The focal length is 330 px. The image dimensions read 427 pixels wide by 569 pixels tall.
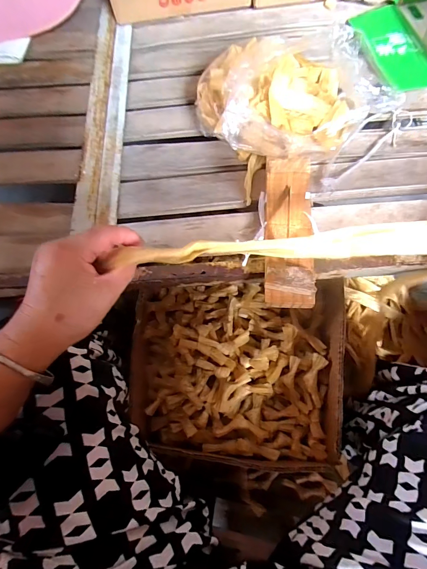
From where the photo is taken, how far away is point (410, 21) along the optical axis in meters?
0.578

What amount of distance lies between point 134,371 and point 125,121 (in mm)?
419

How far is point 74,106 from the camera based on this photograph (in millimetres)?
589

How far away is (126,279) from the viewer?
281 mm

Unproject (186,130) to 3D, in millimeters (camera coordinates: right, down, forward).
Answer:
(-45, -253, 537)

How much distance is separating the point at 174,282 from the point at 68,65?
0.505 metres

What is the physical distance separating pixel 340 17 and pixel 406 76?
18.0 cm

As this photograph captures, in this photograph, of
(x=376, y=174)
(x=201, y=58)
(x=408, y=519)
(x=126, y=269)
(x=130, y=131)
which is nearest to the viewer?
(x=126, y=269)

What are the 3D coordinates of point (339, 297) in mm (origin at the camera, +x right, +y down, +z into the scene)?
(205, 22, 534)

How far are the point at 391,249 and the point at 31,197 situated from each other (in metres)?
0.916

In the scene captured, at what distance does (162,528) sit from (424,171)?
22.04 inches

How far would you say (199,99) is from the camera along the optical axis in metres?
0.500

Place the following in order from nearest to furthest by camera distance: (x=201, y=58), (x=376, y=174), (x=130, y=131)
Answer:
(x=376, y=174), (x=130, y=131), (x=201, y=58)

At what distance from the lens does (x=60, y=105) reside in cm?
58.8

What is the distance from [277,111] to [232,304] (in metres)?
0.306

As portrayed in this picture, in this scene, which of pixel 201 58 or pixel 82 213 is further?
pixel 201 58

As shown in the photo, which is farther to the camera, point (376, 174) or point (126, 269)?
point (376, 174)

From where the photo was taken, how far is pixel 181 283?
0.455 m

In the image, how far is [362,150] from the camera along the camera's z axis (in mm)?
487

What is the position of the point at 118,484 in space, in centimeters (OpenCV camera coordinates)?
(-9.5, 19.9, 32.6)

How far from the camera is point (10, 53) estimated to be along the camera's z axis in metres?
0.635

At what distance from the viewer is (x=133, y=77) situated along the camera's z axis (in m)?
0.602

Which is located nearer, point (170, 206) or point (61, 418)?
point (61, 418)
